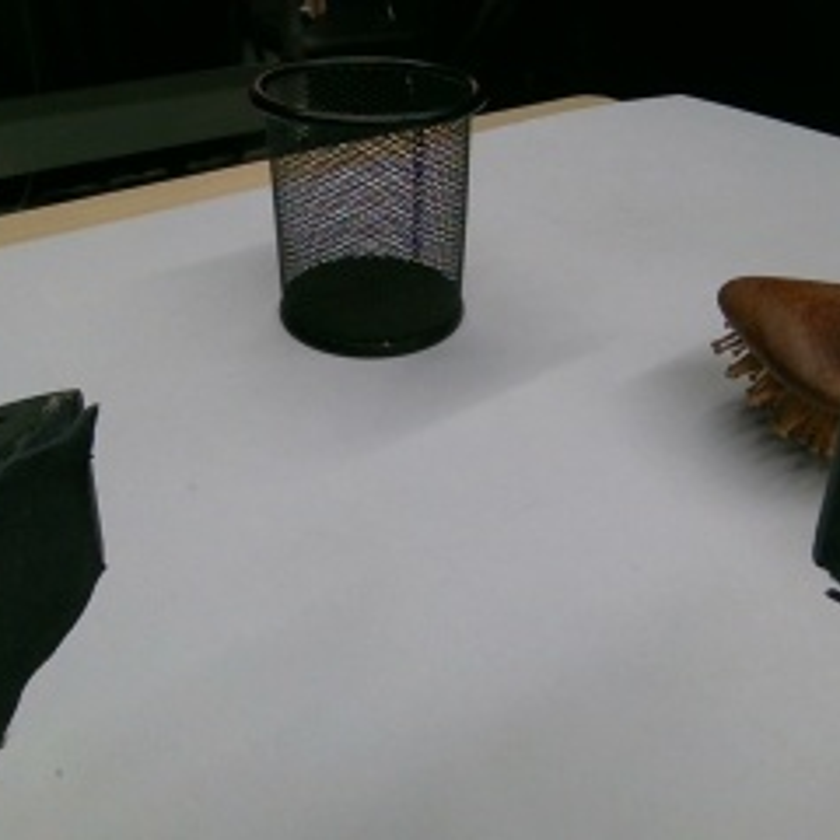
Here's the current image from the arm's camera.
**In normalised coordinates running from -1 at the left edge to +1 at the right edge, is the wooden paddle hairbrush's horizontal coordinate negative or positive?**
positive

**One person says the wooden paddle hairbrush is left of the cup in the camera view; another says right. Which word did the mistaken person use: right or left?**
left

